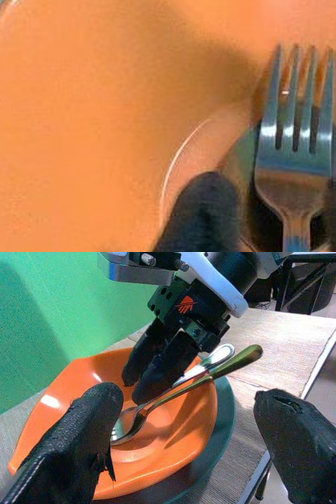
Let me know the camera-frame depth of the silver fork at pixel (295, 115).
~0.147 metres

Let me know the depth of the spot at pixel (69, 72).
~0.137 metres

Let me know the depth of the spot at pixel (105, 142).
~0.144 metres

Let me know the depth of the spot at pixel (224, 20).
~0.152 metres

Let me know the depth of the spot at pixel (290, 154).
~0.140 metres

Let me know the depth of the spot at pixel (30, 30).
~0.130 metres

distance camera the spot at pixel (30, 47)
~0.130 metres

